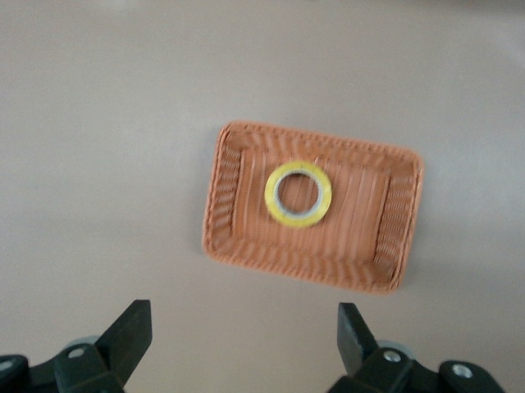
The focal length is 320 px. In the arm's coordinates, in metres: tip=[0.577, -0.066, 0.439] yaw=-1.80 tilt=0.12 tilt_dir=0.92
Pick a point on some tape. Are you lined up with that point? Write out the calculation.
Tape: pixel (290, 219)
Going straight down, the gripper lands at: (284, 223)
Error right in the image ≈ 0.012 m
Error up in the image ≈ 0.013 m
Image right, in the arm's axes = (cos(yaw), sin(yaw)) = (cos(-1.80), sin(-1.80)) = (-0.227, -0.974)
Image up, in the arm's axes = (-sin(yaw), cos(yaw)) = (0.974, -0.227)
Move = error right × image right + error up × image up = 0.012 × (-0.227, -0.974) + 0.013 × (0.974, -0.227) = (0.010, -0.015) m
Target = tip + move = (0.577, -0.066) + (0.010, -0.015) = (0.587, -0.081) m
Length of the move = √(0.010² + (-0.015)²) = 0.018 m
Lined up (within 0.02 m)? 0.018 < 0.02, so yes
